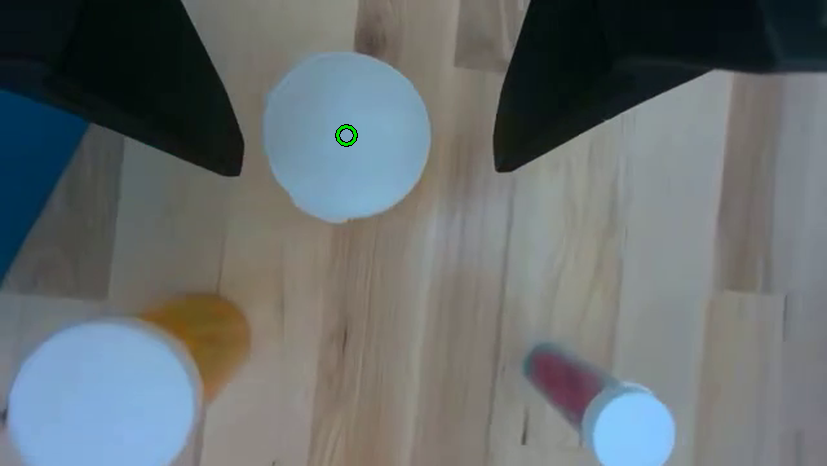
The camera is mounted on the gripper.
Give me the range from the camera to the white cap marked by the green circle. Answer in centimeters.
11.1 cm.
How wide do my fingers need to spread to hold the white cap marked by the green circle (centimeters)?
4.4 cm.
